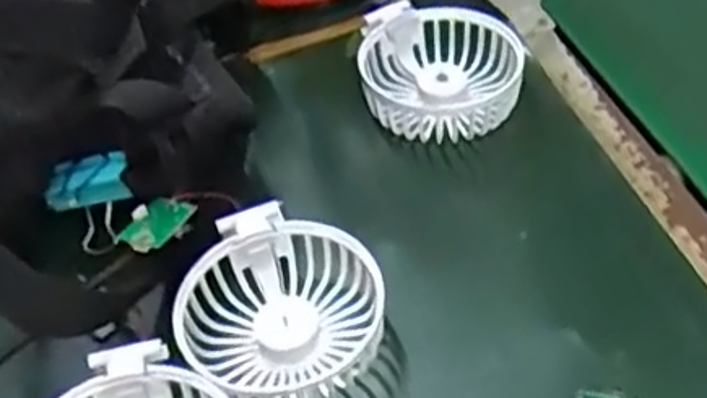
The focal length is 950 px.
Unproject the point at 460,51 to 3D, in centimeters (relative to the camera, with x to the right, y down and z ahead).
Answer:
(6.2, -8.6, 54.3)

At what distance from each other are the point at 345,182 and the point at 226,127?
0.267ft

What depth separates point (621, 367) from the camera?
0.408m

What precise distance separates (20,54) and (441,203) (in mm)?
211

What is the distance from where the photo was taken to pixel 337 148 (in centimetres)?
52.5

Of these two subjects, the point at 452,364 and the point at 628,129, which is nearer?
the point at 452,364

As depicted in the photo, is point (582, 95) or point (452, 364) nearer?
point (452, 364)

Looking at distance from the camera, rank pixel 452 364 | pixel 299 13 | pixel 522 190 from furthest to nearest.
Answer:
1. pixel 299 13
2. pixel 522 190
3. pixel 452 364

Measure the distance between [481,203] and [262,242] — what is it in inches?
4.72

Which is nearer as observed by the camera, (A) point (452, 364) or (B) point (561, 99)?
(A) point (452, 364)

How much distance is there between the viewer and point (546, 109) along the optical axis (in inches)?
20.22

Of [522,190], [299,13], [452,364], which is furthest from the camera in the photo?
[299,13]

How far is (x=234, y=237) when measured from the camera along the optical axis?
44.0cm

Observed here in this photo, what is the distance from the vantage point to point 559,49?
1.815 ft

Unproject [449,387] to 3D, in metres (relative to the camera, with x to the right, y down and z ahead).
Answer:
(0.043, 0.085, 0.426)

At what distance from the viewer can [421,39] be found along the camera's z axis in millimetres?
548

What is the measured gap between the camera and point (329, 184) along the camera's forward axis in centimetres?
51.4

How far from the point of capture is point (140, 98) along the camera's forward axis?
421 mm

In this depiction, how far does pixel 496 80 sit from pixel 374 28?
0.074 m

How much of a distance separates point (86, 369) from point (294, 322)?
3.44 inches

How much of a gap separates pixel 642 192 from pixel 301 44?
23.1 centimetres

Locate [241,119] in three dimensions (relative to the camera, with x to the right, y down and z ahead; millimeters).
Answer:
(-53, -38, 458)

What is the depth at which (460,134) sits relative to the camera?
0.499 meters
